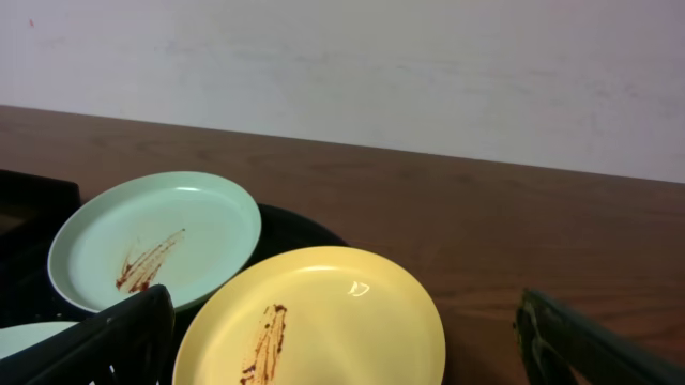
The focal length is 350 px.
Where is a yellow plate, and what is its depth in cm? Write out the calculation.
Pixel: (320, 320)
Opposite edges: (197, 315), (438, 315)
Size in pixels = 438 - 197 = 241 px
Physical size: about 18.1 cm
Depth = focal length * physical size / size in pixels = 350 * 18.1 / 241 = 26.3 cm
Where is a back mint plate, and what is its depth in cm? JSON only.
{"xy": [161, 251], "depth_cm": 33.1}
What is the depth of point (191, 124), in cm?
64.9
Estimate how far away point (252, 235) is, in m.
0.343
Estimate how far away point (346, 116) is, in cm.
59.4
